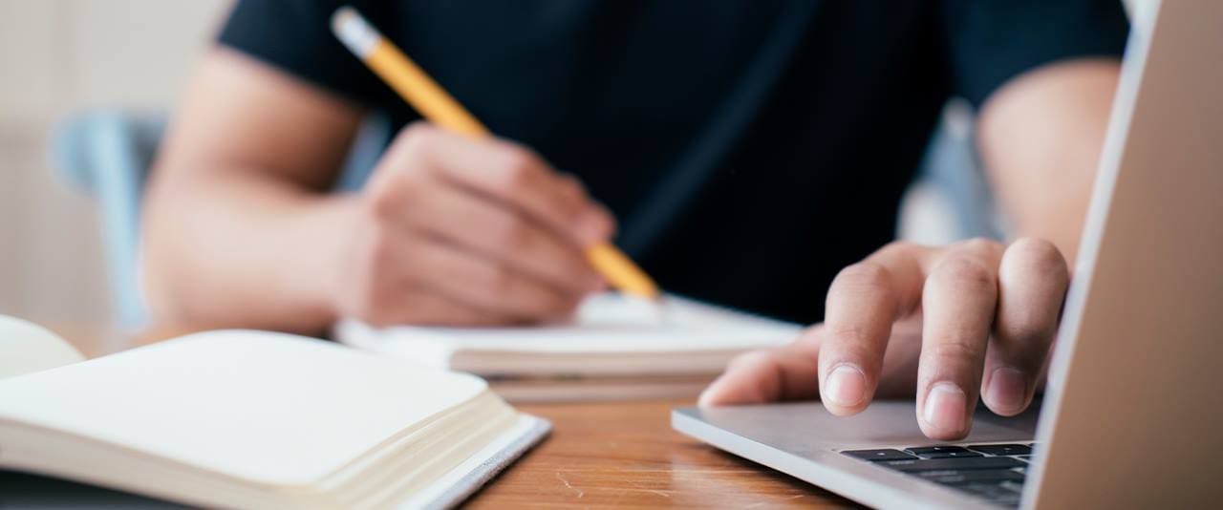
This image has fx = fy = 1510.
range to the chair @ <134, 147> = 756 millimetres
range to the surface at <1069, 59> = 544 millimetres
range to the surface at <733, 154> = 613 millimetres
